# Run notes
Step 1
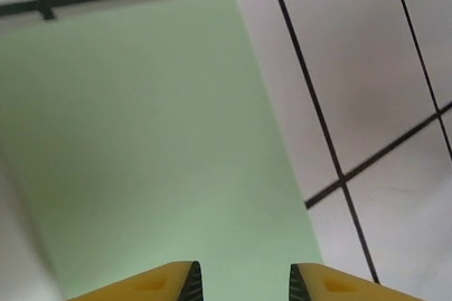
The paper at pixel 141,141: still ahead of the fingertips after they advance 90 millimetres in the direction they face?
nope

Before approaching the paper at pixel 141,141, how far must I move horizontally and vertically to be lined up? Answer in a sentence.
Move 34 millimetres left and 2 millimetres up.

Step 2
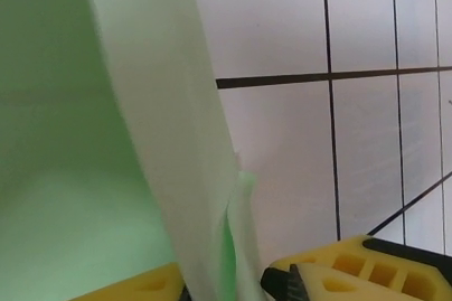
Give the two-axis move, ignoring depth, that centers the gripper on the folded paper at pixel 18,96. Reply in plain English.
Needs 58 millimetres left and 28 millimetres up to point at the folded paper at pixel 18,96.

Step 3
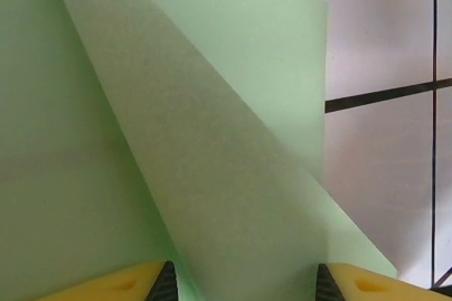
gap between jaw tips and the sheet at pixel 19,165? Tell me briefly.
roughly 51 millimetres

